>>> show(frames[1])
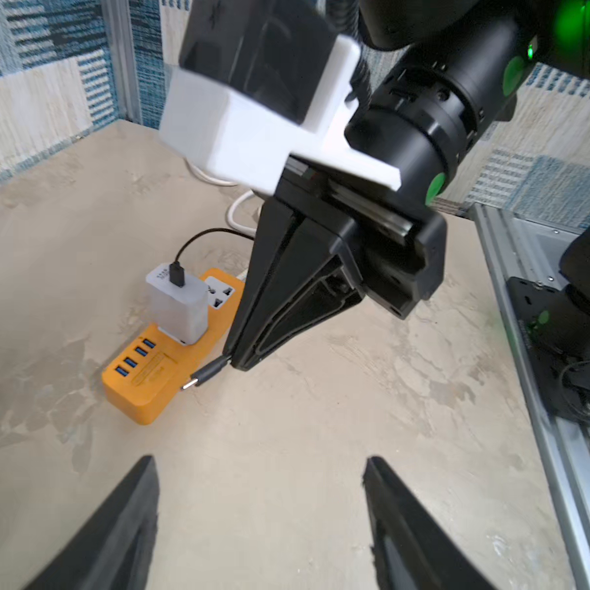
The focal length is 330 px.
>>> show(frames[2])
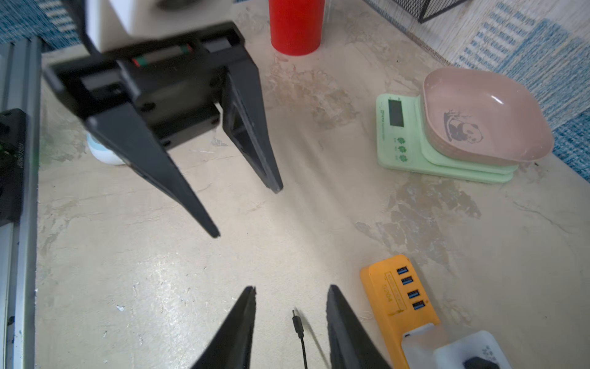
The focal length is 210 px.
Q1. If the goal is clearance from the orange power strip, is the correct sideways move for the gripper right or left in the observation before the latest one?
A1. Right

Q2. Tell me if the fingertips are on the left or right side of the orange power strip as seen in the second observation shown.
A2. Left

